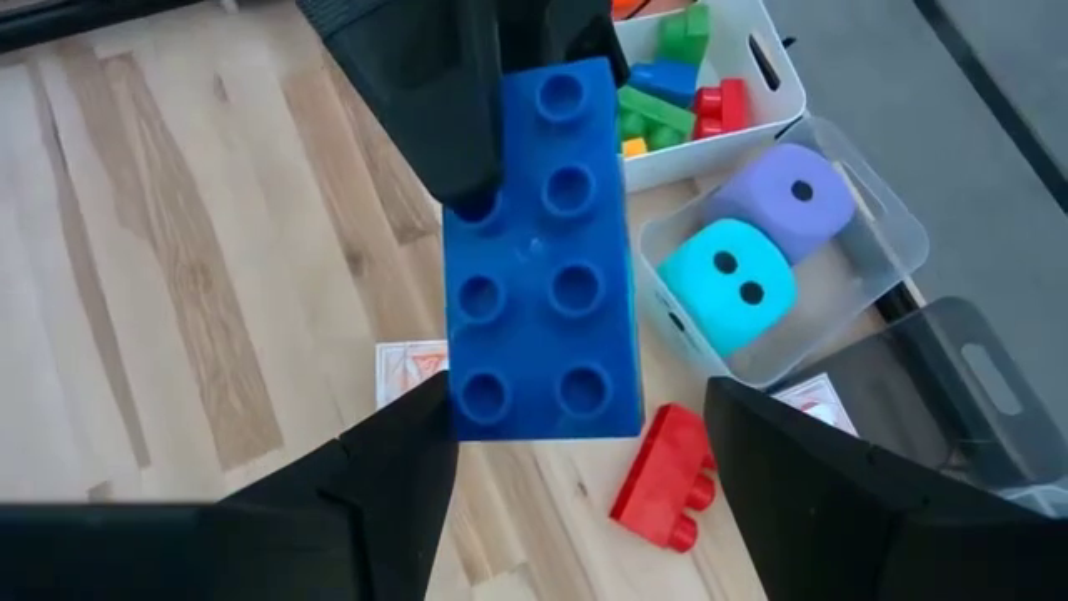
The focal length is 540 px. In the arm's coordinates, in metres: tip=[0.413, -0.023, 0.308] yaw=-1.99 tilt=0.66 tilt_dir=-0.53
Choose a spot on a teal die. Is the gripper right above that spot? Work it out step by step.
Teal die: pixel (726, 284)
Going straight down, the gripper lands at: (586, 394)
Offset right in the image ≈ 0.141 m
Offset up in the image ≈ 0.107 m
Image right, in the arm's axes = (cos(yaw), sin(yaw)) = (cos(-1.99), sin(-1.99)) = (-0.407, -0.913)
Image up, in the arm's axes = (-sin(yaw), cos(yaw)) = (0.913, -0.407)
Move = offset right * image right + offset up * image up = 0.141 * (-0.407, -0.913) + 0.107 * (0.913, -0.407) = (0.040, -0.172) m
Goal = tip + move = (0.413, -0.023) + (0.040, -0.172) = (0.453, -0.195) m
Distance to move = sqrt(0.040^2 + (-0.172)^2) = 0.177 m
Lined up (within 0.02 m)? 0.177 >= 0.02, so no
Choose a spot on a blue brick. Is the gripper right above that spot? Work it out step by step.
Blue brick: pixel (543, 251)
Going straight down, the gripper lands at: (586, 394)
Offset right in the image ≈ -0.011 m
Offset up in the image ≈ 0.019 m
Image right, in the arm's axes = (cos(yaw), sin(yaw)) = (cos(-1.99), sin(-1.99)) = (-0.407, -0.913)
Image up, in the arm's axes = (-sin(yaw), cos(yaw)) = (0.913, -0.407)
Move = offset right * image right + offset up * image up = -0.011 * (-0.407, -0.913) + 0.019 * (0.913, -0.407) = (0.022, 0.002) m
Goal = tip + move = (0.413, -0.023) + (0.022, 0.002) = (0.435, -0.021) m
Distance to move = sqrt(0.022^2 + 0.002^2) = 0.022 m
Lined up (within 0.02 m)? 0.022 >= 0.02, so no
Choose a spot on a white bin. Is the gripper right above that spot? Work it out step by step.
White bin: pixel (685, 84)
Going straight down, the gripper lands at: (586, 394)
Offset right in the image ≈ 0.142 m
Offset up in the image ≈ 0.304 m
Image right, in the arm's axes = (cos(yaw), sin(yaw)) = (cos(-1.99), sin(-1.99)) = (-0.407, -0.913)
Image up, in the arm's axes = (-sin(yaw), cos(yaw)) = (0.913, -0.407)
Move = offset right * image right + offset up * image up = 0.142 * (-0.407, -0.913) + 0.304 * (0.913, -0.407) = (0.220, -0.253) m
Goal = tip + move = (0.413, -0.023) + (0.220, -0.253) = (0.633, -0.276) m
Distance to move = sqrt(0.220^2 + (-0.253)^2) = 0.335 m
Lined up (within 0.02 m)? 0.335 >= 0.02, so no
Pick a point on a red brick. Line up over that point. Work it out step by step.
Red brick: pixel (668, 476)
Going straight down, the gripper lands at: (586, 394)
Offset right in the image ≈ 0.109 m
Offset up in the image ≈ -0.019 m
Image right, in the arm's axes = (cos(yaw), sin(yaw)) = (cos(-1.99), sin(-1.99)) = (-0.407, -0.913)
Image up, in the arm's axes = (-sin(yaw), cos(yaw)) = (0.913, -0.407)
Move = offset right * image right + offset up * image up = 0.109 * (-0.407, -0.913) + (-0.019) * (0.913, -0.407) = (-0.062, -0.092) m
Goal = tip + move = (0.413, -0.023) + (-0.062, -0.092) = (0.351, -0.115) m
Distance to move = sqrt((-0.062)^2 + (-0.092)^2) = 0.111 m
Lined up already (within 0.02 m)? 0.111 >= 0.02, so no
